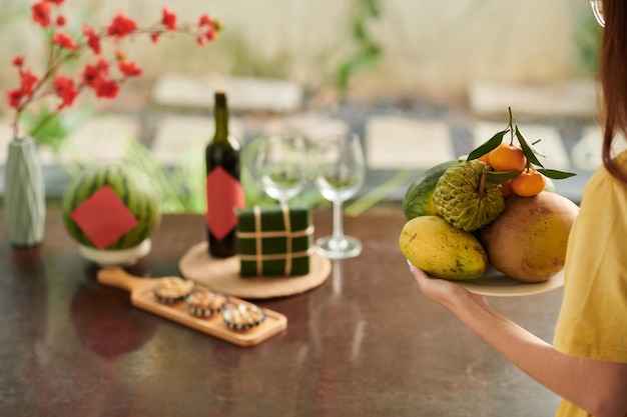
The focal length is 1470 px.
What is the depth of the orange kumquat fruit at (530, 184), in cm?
210.5
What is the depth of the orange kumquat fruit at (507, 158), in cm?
212.4
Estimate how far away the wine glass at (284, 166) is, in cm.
264.1
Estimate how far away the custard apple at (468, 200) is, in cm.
210.2
